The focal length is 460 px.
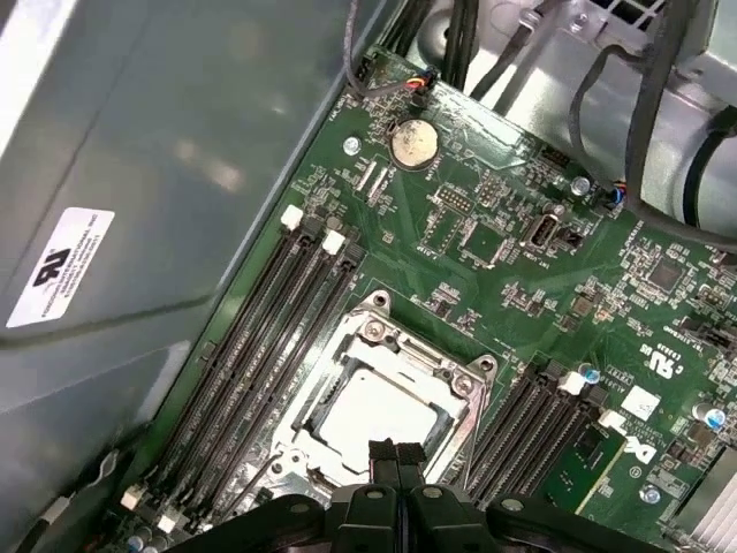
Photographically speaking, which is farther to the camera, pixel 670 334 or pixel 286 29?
pixel 670 334

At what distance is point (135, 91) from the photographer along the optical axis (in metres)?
0.093

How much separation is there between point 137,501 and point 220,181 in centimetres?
15.4

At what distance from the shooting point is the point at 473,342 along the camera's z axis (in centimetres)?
20.4

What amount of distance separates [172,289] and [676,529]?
239mm

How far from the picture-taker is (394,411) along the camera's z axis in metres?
0.201

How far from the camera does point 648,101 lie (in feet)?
0.440

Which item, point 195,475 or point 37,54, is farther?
point 195,475

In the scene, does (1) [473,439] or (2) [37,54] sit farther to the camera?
(1) [473,439]

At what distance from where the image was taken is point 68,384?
0.132 metres

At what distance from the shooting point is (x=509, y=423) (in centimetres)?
20.2

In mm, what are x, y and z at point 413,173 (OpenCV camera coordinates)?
(20, -48, 202)

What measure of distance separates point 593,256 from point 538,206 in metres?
0.032

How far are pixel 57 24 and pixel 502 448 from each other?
20.7 centimetres

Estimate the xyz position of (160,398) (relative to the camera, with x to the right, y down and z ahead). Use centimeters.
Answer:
(-10.0, 5.5, 21.8)

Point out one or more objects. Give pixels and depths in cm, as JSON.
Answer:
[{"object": "cpu", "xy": [375, 418], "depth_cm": 20.2}]

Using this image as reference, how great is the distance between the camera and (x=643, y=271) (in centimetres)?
19.7

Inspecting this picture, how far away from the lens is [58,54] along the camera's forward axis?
2.84 inches
